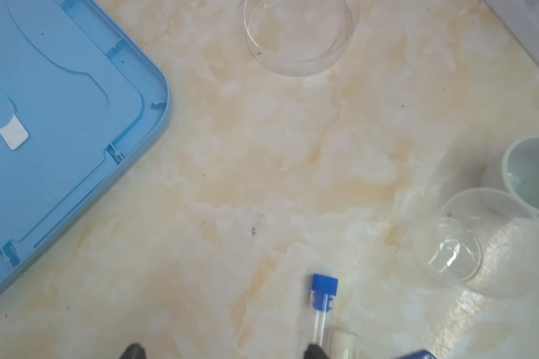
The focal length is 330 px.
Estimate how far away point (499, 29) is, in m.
0.249
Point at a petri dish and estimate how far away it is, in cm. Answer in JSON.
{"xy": [300, 14], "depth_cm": 27.9}
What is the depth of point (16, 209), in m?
0.261
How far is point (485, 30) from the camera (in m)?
0.251
